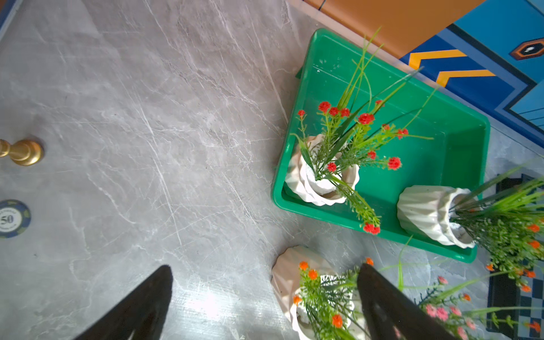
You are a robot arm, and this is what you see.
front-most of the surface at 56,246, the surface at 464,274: The surface at 56,246
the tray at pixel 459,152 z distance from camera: 38 centimeters
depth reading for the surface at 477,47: 34 centimeters
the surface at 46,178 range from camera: 23 centimeters
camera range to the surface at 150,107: 27 centimeters
